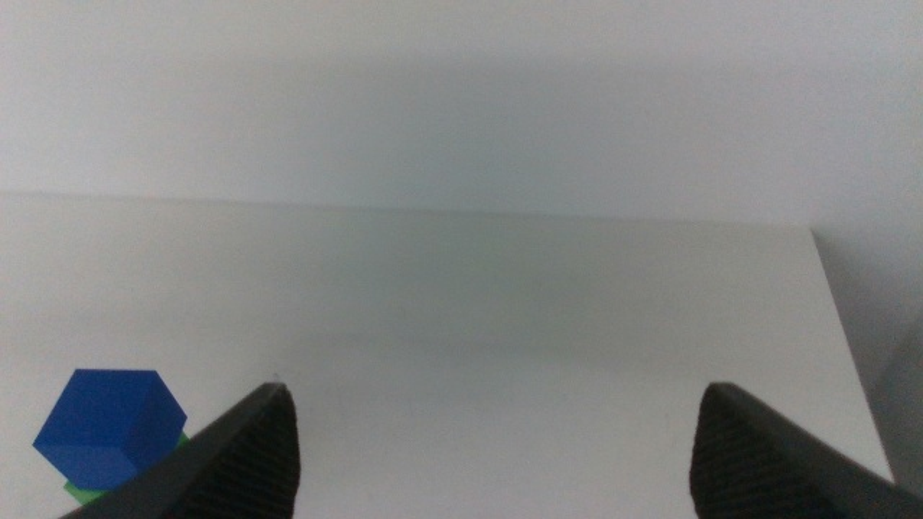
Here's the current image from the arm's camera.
hand lateral shift for the blue cube at pixel [108, 424]	Left 7 in
measured depth of the blue cube at pixel [108, 424]	13 in
